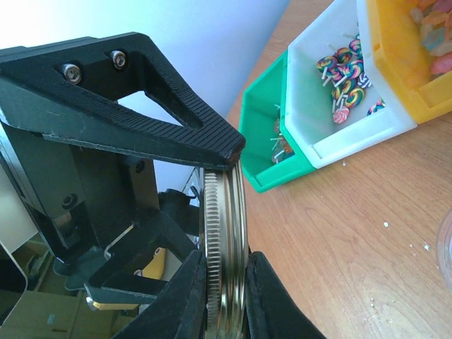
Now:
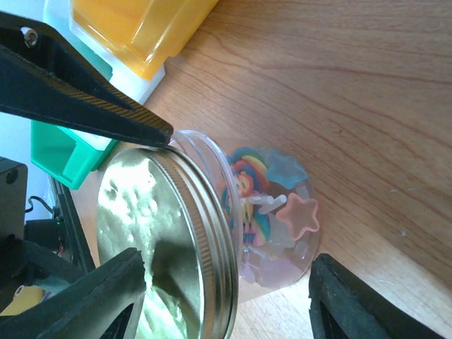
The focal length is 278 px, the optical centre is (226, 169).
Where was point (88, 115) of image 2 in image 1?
moved
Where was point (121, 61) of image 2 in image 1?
[401, 104]
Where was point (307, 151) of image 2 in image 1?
out of view
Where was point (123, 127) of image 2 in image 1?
moved
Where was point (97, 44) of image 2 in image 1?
[386, 86]
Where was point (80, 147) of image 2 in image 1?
[296, 159]
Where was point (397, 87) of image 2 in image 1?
out of view
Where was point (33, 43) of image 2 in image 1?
out of view
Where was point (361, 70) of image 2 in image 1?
out of view
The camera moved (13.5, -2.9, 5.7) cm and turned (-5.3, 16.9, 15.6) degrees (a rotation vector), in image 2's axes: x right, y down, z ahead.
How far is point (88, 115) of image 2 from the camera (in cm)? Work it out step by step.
Match in image 1: it moved, so can't triangulate
Depth ≈ 8.5 cm
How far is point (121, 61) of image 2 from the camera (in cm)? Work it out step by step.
Match in image 1: (401, 104)
Lens distortion: small
Corrected for the turn = (401, 104) rotated by (5.3, -16.9, -15.6) degrees = (282, 55)
Parallax in x = 282 - 121 = 161 px
Pixels from centre = 282 - 226 = 56 px
Depth = (focal length × move right - pixels from centre × move ahead) / parallax = (278 × 13.5 - 56 × 5.7) / 161 = (3753 - 319.2) / 161 = 3433.8 / 161 = 21.3 cm
